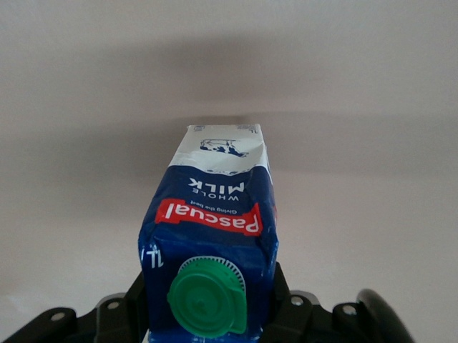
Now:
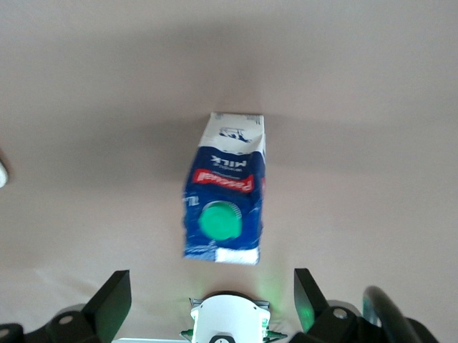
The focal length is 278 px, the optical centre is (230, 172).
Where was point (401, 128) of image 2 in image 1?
[417, 151]
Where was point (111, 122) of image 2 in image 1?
[92, 139]
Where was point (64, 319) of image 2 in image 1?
on the gripper
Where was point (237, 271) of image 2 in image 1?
hidden
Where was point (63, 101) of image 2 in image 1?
[39, 116]
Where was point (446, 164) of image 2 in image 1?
out of view
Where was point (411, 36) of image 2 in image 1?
[431, 49]
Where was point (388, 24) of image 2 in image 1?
[405, 36]
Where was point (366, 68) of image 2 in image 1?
[378, 84]
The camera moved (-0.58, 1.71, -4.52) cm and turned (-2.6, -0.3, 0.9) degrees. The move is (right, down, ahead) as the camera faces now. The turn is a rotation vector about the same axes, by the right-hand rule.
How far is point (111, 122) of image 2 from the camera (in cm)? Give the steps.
Match in image 1: (92, 139)
Lens distortion: small
Without the rotation = (92, 139) rotated by (2.6, 0.3, -0.9) degrees = (92, 128)
Parallax in x = 92 - 111 = -19 px
Pixels from centre = 92 - 230 = -138 px
Depth = (focal length · move right - pixels from centre · move ahead) / parallax = (278 · (-0.58) - (-138) · (-4.52)) / (-19) = (-161.24 - 623.76) / (-19) = -785 / (-19) = 41.3 cm
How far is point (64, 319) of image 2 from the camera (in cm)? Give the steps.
Match in image 1: it moves with the camera, so can't triangulate
Depth by eye ≈ 10.2 cm
